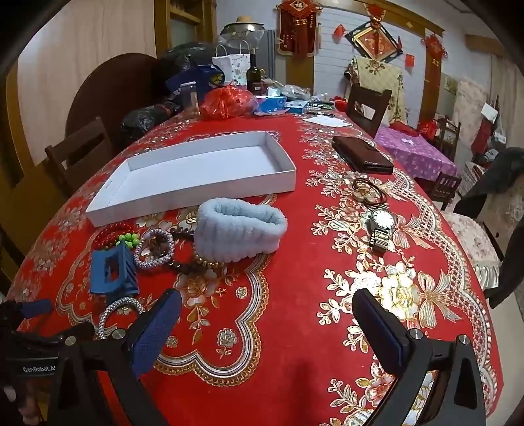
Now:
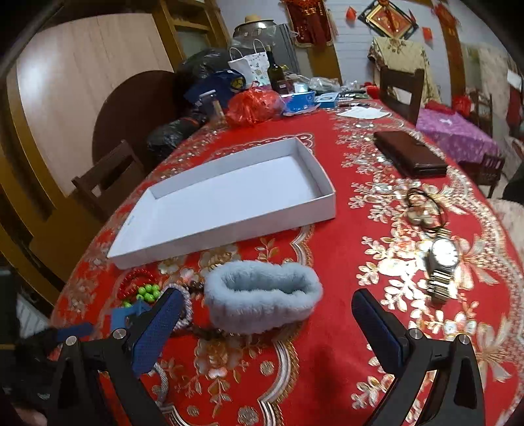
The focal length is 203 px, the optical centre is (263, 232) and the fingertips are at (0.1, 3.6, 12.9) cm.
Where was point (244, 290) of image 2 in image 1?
[230, 215]
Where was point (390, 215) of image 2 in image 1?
[339, 193]
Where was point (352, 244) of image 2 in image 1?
[307, 208]
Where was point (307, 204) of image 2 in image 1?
[272, 175]
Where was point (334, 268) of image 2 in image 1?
[293, 222]
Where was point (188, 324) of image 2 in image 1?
[170, 259]
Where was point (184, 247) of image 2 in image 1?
[162, 205]
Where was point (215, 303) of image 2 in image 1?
[209, 222]
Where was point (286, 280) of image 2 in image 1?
[260, 214]
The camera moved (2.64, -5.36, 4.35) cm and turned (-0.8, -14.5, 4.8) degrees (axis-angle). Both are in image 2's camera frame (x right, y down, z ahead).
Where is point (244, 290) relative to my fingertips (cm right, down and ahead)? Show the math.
Match in image 1: (230, 215)
Lens distortion: small
Corrected for the turn = (230, 215) rotated by (0.8, 14.5, -4.8) degrees = (280, 213)
Shift in y = 213 - 290 = -77 px
Pixels from centre = 213 - 232 = -19 px
Depth = (focal length × move down - pixels from centre × move ahead) / shift = (203 × (-5.36) - (-19) × 4.35) / (-77) = (-1088.08 - (-82.65)) / (-77) = -1005.43 / (-77) = 13.1 cm
Right of the camera = (x - centre x) × depth / focal length = (244 - 263) × 13.1 / 203 = -1.2 cm
Down from the camera = (y - centre y) × depth / focal length = (290 - 232) × 13.1 / 203 = 3.7 cm
Offset = (right, down, depth) - fingertips = (-1.2, 3.7, 13.1) - (0.1, 3.6, 12.9) = (-1.3, 0.1, 0.2) cm
Would closing now pinch that exact spot? yes
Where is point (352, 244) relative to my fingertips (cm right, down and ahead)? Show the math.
Match in image 1: (307, 208)
Lens distortion: small
Corrected for the turn = (307, 208) rotated by (0.8, 14.5, -4.8) degrees = (363, 197)
Shift in y = 197 - 244 = -47 px
Pixels from centre = 197 - 232 = -35 px
Depth = (focal length × move down - pixels from centre × move ahead) / shift = (203 × (-5.36) - (-35) × 4.35) / (-47) = (-1088.08 - (-152.25)) / (-47) = -935.83 / (-47) = 19.9 cm
Right of the camera ≈ 9.4 cm
Down from the camera ≈ 1.2 cm
Offset = (right, down, depth) - fingertips = (9.4, 1.2, 19.9) - (0.1, 3.6, 12.9) = (9.3, -2.4, 7.0) cm
Would closing now pinch that exact spot? no
